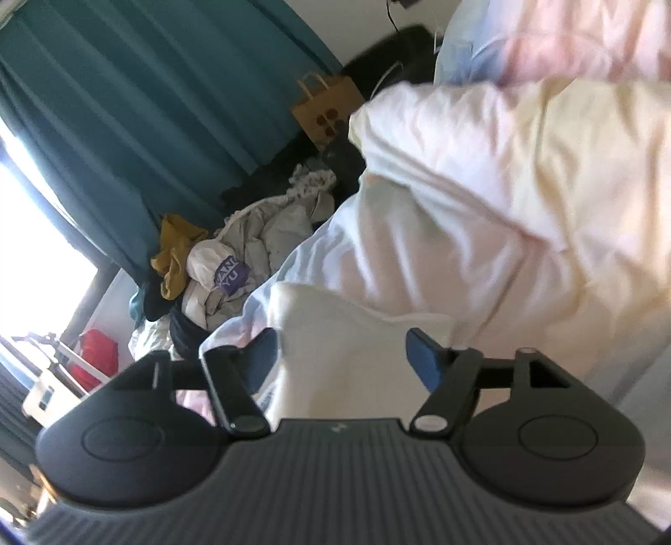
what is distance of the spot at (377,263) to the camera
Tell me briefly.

I'd estimate 26.9 centimetres.

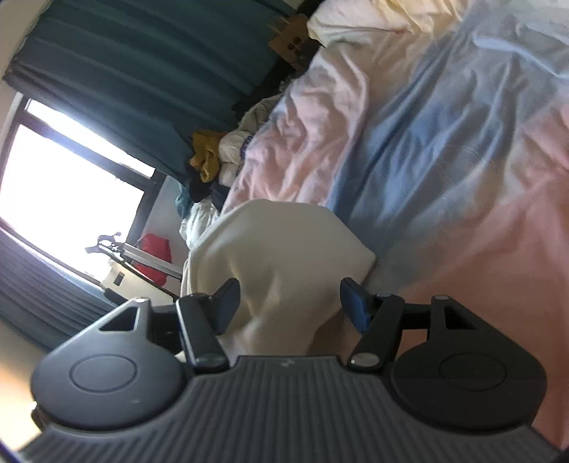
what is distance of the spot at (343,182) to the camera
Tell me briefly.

I'd estimate 29.0 centimetres.

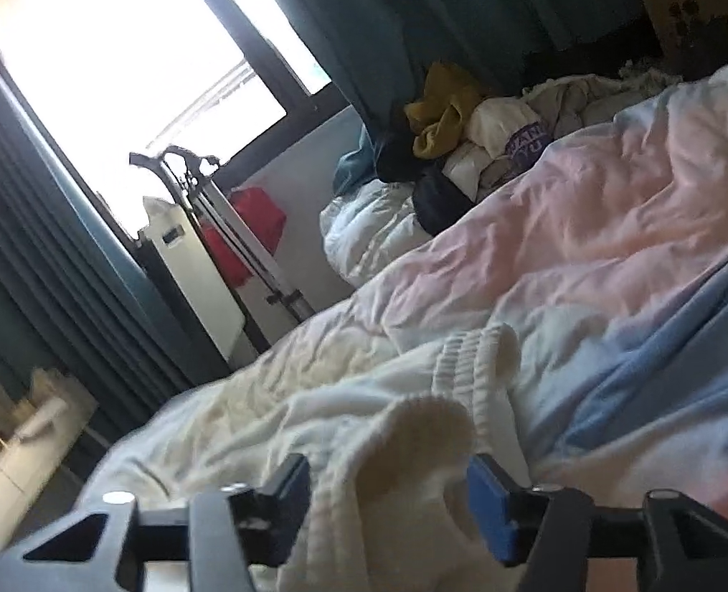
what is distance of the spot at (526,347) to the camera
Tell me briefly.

I'd estimate 40.2 centimetres.

